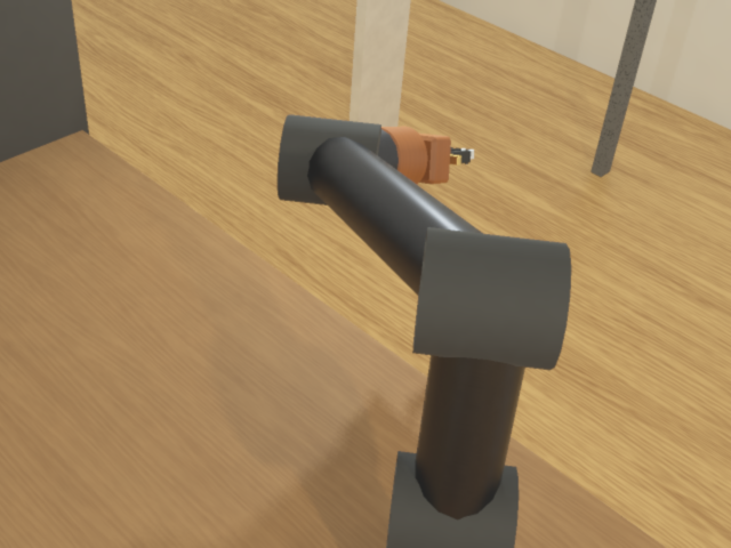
In this picture, how far from the camera is the surface at (75, 516) (m)? 1.011 m
the surface at (398, 489) or the surface at (682, 304) nearer to camera the surface at (398, 489)
Distance between the surface at (75, 516) and the surface at (682, 304) please
In m, please. 1.962 m
Estimate the distance from the camera to the surface at (448, 199). In m, please. 2.898 m
